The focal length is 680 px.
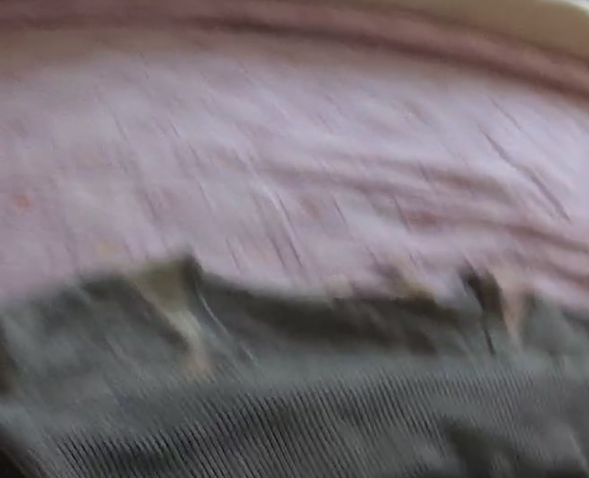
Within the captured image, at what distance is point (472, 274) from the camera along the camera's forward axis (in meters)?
0.390

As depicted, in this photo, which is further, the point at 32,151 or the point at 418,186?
the point at 418,186

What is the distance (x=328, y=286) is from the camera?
0.346 m

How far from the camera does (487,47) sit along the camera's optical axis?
0.751 m

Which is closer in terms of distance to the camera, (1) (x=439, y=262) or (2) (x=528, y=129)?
(1) (x=439, y=262)

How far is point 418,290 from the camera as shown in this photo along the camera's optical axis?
357 millimetres

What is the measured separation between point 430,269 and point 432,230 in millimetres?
44

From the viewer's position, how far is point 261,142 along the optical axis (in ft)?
1.470

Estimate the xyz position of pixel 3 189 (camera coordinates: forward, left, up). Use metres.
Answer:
(0.348, 0.158, 0.032)

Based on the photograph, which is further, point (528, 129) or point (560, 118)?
point (560, 118)

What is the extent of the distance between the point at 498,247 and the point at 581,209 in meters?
0.139

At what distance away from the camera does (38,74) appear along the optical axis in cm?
47.4

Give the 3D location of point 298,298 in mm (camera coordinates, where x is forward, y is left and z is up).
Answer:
(326, -2, -28)

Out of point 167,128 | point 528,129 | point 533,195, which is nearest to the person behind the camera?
point 167,128

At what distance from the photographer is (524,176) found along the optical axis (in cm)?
53.1

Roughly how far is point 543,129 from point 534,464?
46.6cm

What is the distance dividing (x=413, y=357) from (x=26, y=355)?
0.178 m

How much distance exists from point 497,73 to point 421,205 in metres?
0.381

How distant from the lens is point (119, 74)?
49.7 cm

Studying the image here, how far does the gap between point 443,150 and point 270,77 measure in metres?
0.152

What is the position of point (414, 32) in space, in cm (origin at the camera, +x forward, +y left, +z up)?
(71.3, -13.8, 22.9)

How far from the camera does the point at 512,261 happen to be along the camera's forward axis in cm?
42.4

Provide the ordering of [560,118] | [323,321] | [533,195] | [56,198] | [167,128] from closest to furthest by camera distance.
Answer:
[323,321], [56,198], [167,128], [533,195], [560,118]
